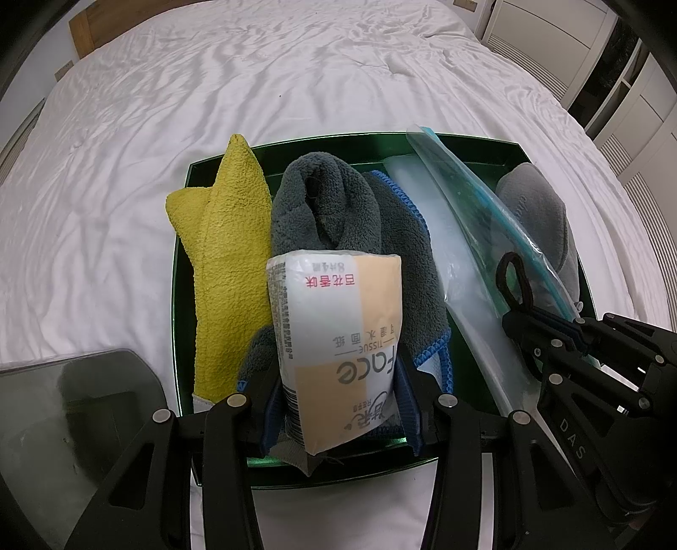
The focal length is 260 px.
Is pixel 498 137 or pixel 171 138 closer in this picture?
pixel 171 138

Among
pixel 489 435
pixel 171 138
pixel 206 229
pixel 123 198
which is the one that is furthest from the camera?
pixel 171 138

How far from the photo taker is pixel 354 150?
0.181 metres

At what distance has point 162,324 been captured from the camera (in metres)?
0.133

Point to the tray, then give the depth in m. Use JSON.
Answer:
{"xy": [180, 296], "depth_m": 0.128}

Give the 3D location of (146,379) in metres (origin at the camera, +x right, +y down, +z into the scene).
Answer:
(-0.119, 0.059, 0.120)

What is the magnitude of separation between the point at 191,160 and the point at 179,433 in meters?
0.205

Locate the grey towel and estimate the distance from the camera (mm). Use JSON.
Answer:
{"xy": [338, 211], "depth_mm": 126}

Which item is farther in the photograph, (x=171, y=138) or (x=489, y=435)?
(x=171, y=138)

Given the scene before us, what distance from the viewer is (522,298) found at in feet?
0.430

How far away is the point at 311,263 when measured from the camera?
0.266 ft

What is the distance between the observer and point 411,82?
0.251m

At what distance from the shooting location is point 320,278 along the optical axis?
82 millimetres

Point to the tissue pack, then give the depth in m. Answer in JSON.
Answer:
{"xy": [334, 338], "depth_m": 0.084}

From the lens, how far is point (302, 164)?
0.124 m

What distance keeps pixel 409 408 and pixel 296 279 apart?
5.7 cm

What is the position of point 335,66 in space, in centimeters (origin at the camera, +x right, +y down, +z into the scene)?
(-0.3, -28.4, 25.2)

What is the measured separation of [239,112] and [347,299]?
0.766ft

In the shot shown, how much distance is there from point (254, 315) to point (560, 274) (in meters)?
0.182

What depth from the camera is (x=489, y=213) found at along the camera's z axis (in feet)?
0.485

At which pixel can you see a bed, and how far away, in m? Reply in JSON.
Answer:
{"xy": [295, 85], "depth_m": 0.226}
